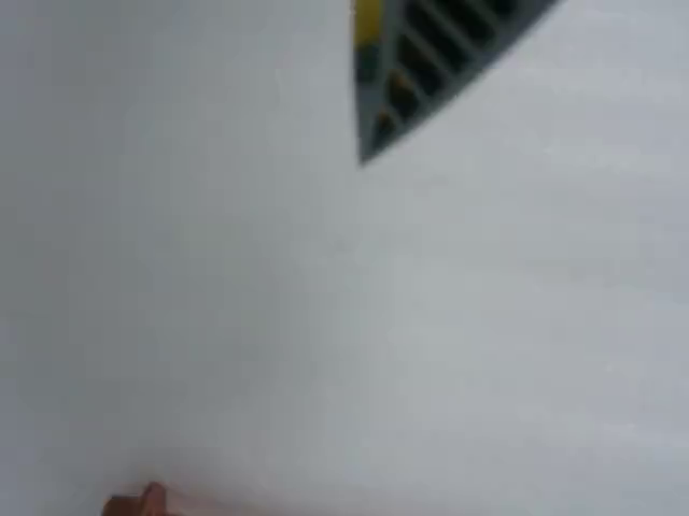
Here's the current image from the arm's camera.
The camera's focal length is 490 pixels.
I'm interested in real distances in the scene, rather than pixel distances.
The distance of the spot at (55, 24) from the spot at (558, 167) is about 22.9 cm.
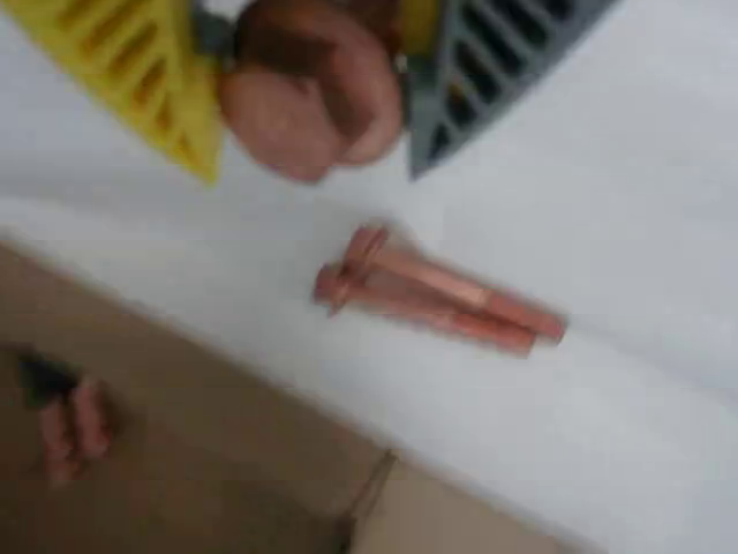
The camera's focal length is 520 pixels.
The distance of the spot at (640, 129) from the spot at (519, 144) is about 7.9 cm.
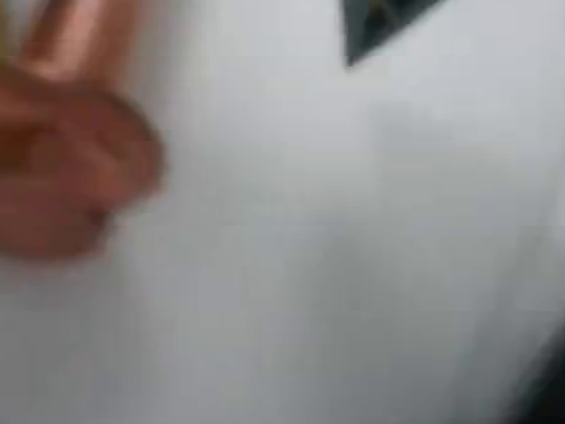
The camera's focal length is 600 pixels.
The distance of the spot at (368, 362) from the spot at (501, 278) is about 3.6 cm.
